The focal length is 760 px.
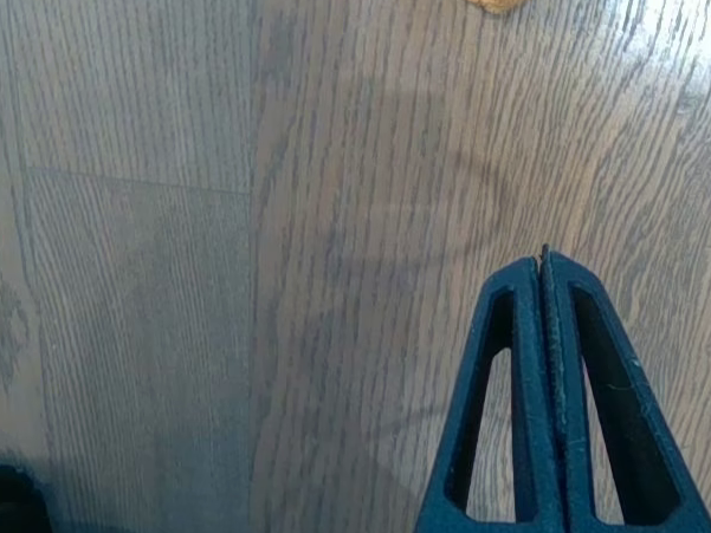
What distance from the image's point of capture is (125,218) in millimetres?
453

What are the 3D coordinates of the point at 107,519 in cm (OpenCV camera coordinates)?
(-16.5, 16.9, 52.6)

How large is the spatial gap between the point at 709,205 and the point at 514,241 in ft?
0.350

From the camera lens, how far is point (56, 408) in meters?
0.504

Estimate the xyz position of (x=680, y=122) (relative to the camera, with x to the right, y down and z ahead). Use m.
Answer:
(0.166, -0.076, 0.376)

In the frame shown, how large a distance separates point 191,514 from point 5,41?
300 millimetres

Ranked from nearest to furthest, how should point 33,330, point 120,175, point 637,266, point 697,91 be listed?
point 697,91 < point 637,266 < point 120,175 < point 33,330

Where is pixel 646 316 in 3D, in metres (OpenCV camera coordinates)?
(0.162, 0.027, 0.411)

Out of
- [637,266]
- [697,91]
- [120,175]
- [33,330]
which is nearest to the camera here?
[697,91]

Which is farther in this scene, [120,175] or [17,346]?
[17,346]

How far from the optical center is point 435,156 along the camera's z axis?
0.407 m

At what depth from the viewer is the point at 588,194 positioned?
39.7 cm

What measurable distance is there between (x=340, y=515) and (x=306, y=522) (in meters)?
0.023

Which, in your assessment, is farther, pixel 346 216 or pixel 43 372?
pixel 43 372

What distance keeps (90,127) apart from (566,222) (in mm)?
261

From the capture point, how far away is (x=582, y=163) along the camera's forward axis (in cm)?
39.3

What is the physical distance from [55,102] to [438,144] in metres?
0.206

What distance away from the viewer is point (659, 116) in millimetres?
378

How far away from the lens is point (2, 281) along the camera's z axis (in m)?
0.481

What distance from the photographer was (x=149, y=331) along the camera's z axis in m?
0.474

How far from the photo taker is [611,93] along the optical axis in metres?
0.379

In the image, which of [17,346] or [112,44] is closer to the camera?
[112,44]

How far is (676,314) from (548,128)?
0.420 ft
